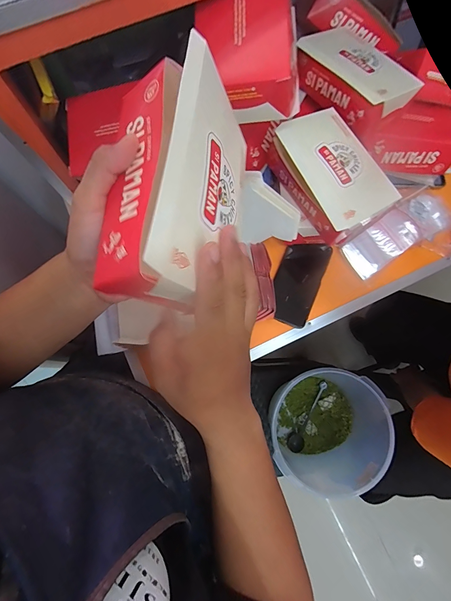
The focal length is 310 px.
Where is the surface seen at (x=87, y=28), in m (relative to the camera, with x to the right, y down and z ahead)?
(-0.143, -0.282, 0.316)

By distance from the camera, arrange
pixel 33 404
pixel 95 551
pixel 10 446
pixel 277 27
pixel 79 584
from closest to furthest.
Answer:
1. pixel 79 584
2. pixel 95 551
3. pixel 10 446
4. pixel 33 404
5. pixel 277 27

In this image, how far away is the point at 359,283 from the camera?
21.34 inches

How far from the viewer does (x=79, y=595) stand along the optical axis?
166 mm

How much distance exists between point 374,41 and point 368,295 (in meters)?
0.443

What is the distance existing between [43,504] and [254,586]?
209mm

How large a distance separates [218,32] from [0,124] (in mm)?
291

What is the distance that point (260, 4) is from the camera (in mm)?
366

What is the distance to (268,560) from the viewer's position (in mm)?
283

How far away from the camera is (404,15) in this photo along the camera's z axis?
1.810ft

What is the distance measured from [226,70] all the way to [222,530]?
53.1 cm

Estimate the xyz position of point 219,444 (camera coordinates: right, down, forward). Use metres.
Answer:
(-0.005, 0.128, 0.272)

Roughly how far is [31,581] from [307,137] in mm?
507

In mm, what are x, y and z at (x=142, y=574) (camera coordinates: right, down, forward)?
(-58, 190, 211)

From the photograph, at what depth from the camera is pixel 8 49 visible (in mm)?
304

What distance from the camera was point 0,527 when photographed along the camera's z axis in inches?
6.10

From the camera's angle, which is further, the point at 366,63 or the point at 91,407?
the point at 366,63

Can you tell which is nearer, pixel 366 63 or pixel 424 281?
pixel 366 63

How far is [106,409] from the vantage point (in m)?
0.325

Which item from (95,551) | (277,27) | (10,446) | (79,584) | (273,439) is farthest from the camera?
(273,439)

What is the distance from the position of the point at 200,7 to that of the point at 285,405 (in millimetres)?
816

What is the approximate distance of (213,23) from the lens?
0.366 metres

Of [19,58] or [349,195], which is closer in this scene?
[19,58]
